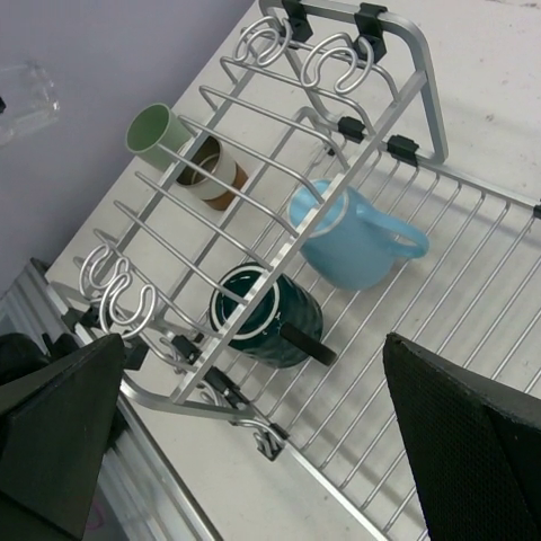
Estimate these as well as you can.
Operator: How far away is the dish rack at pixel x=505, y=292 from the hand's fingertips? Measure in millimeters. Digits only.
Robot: 362
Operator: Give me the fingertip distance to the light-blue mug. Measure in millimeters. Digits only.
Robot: 251
